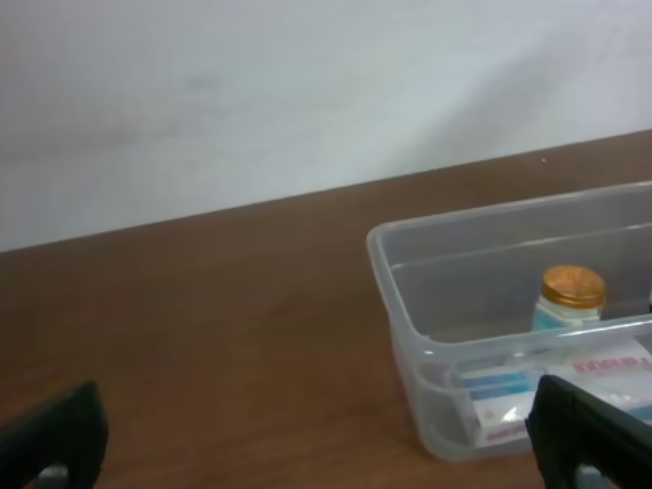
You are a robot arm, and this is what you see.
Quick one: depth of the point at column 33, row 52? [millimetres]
It's 501 mm away.

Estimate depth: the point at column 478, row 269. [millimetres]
Close to 332 mm.

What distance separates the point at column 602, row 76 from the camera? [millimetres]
I'd say 620 mm.

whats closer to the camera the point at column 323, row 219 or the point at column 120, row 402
Going with the point at column 120, row 402.

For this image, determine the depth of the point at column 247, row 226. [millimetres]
About 567 mm from the camera.

